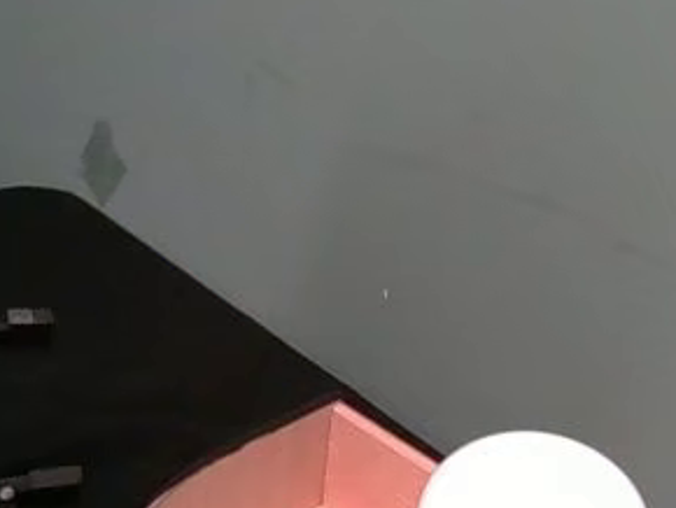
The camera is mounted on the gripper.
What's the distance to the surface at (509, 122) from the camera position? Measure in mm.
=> About 484 millimetres.
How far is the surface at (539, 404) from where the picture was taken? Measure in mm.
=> About 513 millimetres.
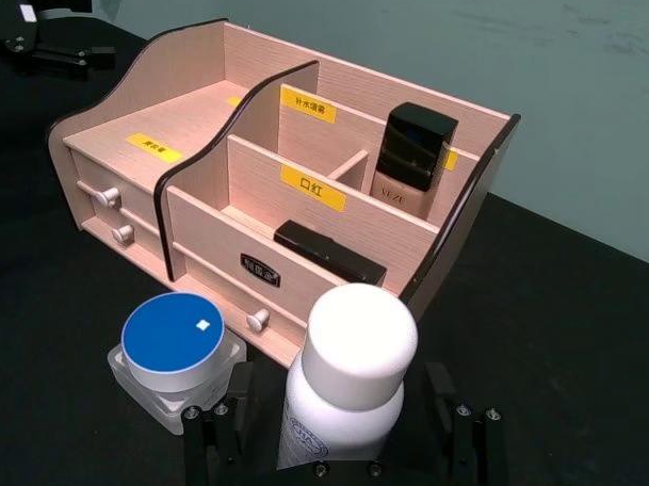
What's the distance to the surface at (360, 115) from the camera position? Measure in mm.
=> About 293 millimetres.
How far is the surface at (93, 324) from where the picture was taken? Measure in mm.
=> About 283 millimetres.
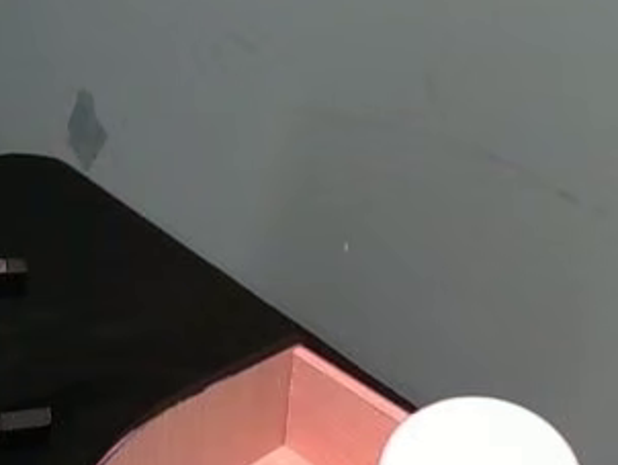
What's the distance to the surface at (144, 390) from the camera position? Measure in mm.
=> About 529 millimetres.
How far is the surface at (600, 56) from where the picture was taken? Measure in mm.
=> About 384 millimetres.
